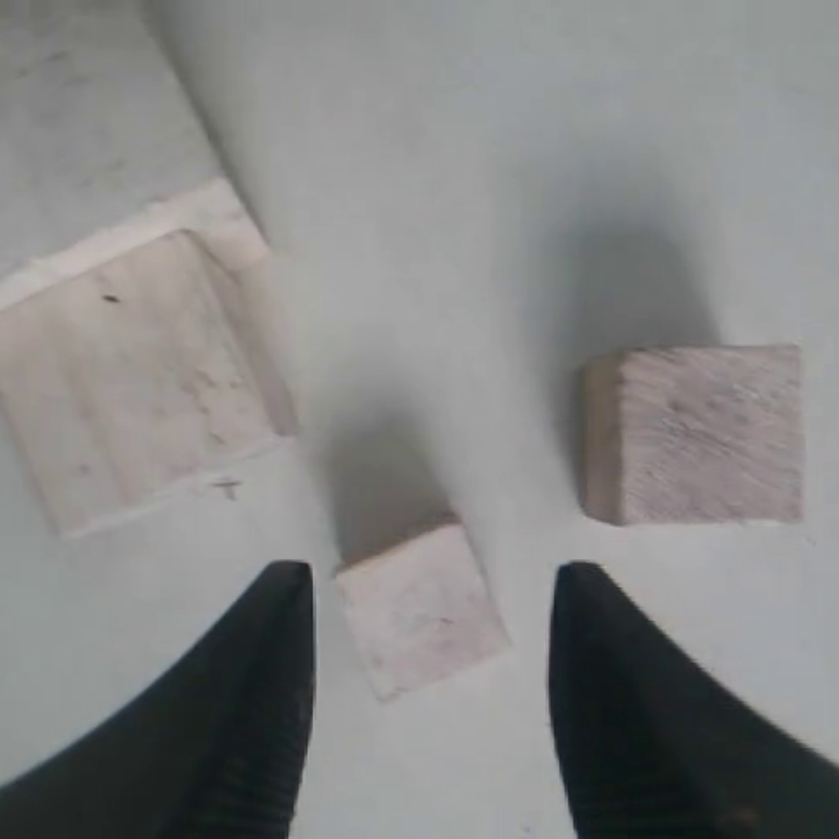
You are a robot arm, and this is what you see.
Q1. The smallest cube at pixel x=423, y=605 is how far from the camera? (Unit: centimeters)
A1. roughly 23.6 centimeters

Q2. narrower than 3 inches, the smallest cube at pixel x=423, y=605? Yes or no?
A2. yes

